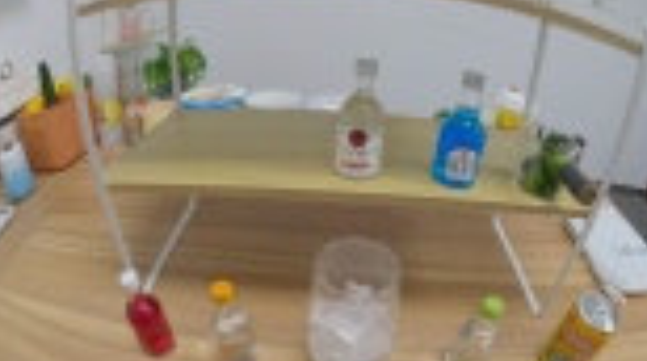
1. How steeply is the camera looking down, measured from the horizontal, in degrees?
Around 29 degrees
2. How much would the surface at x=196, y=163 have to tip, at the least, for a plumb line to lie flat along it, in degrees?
Around 90 degrees
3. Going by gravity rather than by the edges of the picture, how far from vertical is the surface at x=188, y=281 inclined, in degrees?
Around 90 degrees
